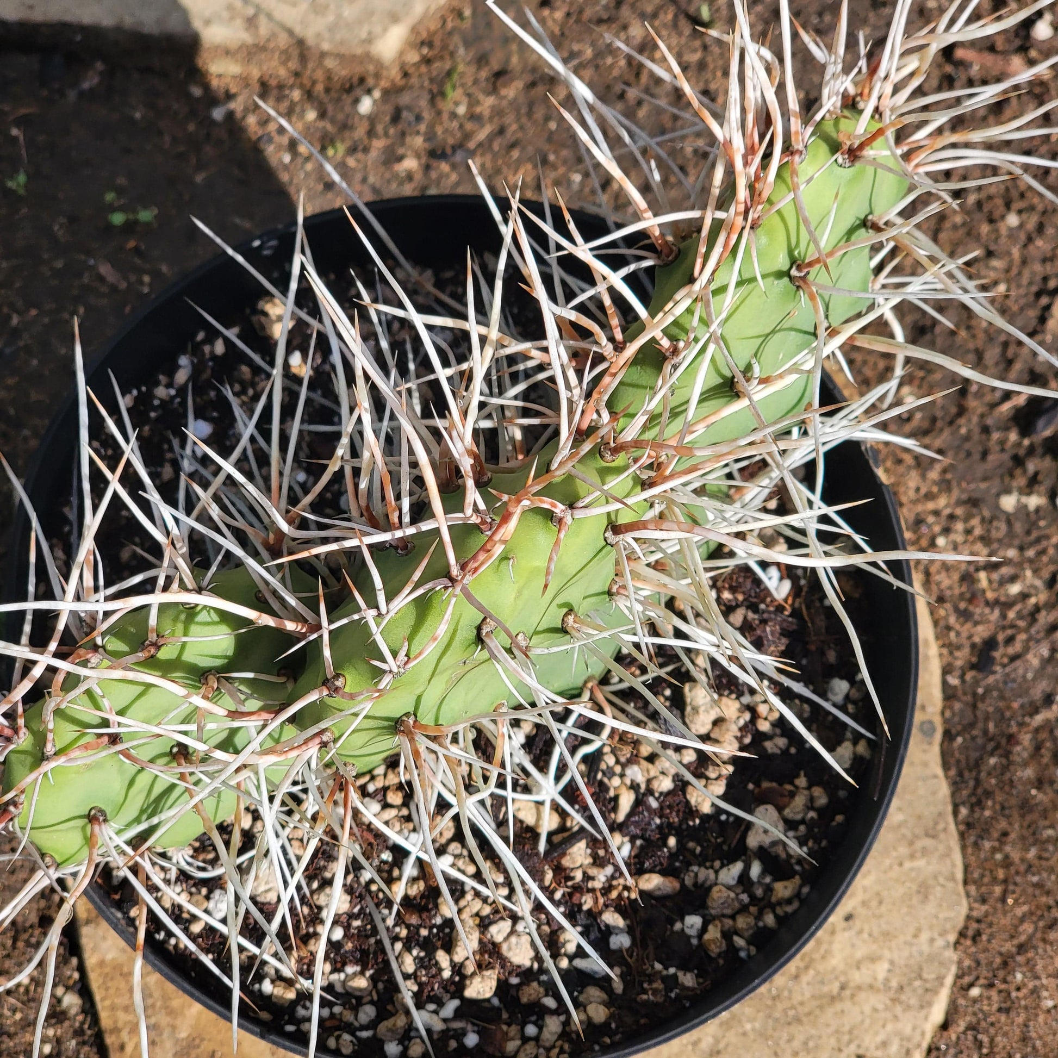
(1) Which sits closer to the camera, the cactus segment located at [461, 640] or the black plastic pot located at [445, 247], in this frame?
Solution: The cactus segment.
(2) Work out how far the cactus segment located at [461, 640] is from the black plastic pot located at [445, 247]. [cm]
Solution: 11 cm.
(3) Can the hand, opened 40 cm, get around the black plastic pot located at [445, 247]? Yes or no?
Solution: Yes.
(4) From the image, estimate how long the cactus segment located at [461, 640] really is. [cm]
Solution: 5 cm.
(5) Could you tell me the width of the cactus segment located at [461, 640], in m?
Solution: 0.03 m.
